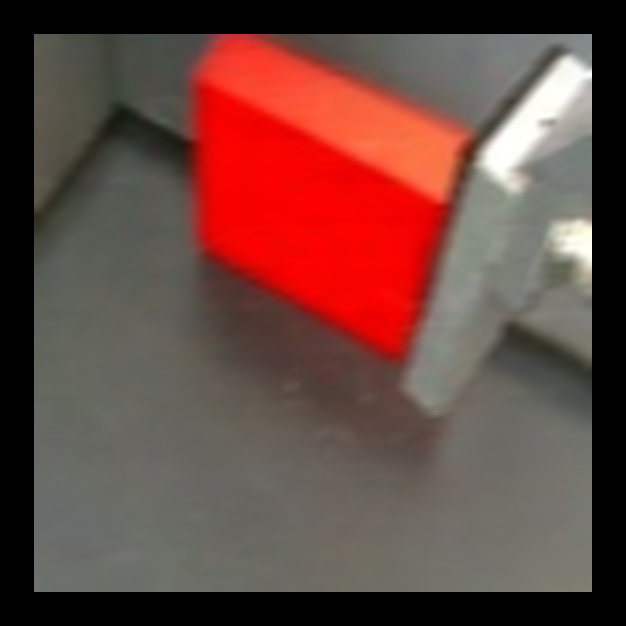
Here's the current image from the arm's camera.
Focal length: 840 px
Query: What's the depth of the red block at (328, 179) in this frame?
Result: 26.4 cm
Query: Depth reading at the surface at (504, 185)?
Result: 10.6 cm
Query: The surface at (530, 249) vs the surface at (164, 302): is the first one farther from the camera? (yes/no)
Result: no
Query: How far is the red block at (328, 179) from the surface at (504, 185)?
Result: 15.9 cm
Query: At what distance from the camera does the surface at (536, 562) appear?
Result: 26.6 cm
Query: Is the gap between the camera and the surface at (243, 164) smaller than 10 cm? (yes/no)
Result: no
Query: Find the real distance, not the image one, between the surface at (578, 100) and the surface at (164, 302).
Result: 21.4 cm
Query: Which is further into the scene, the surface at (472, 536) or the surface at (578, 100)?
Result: the surface at (472, 536)
